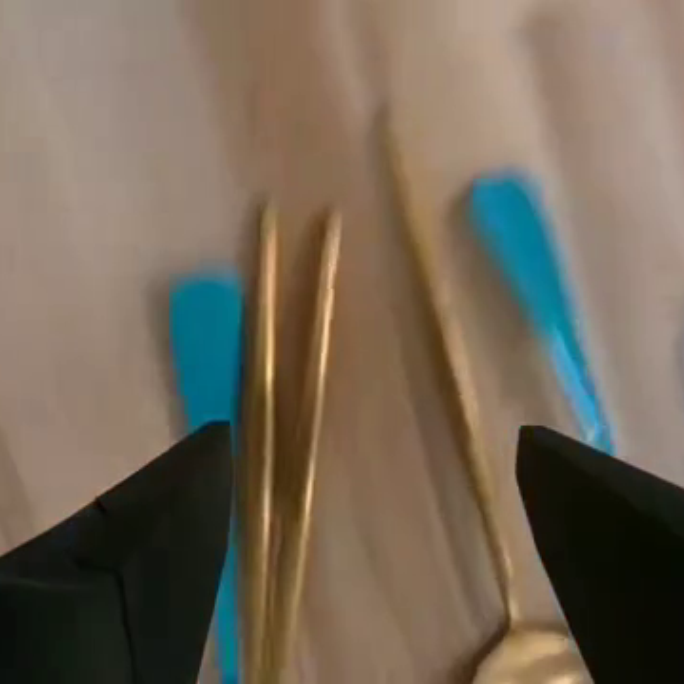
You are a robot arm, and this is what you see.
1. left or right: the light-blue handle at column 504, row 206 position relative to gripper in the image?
Right
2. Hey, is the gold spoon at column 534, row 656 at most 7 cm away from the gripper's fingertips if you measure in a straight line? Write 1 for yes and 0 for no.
0
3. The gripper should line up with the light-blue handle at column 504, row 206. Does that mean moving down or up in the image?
Up
